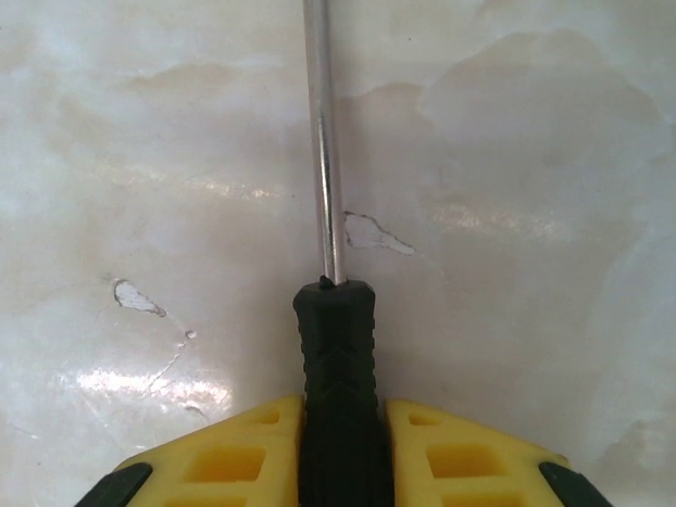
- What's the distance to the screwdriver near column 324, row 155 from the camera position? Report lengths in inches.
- I'd estimate 3.4 inches.
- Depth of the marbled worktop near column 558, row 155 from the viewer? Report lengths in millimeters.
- Roughly 86 millimeters from the viewpoint.
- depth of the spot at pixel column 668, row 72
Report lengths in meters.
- Estimated at 0.083 meters.
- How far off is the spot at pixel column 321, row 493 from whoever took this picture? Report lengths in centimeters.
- Roughly 7.7 centimeters.
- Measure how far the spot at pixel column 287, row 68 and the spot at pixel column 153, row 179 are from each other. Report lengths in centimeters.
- roughly 3.6 centimeters
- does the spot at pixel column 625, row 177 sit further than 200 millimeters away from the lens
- No.
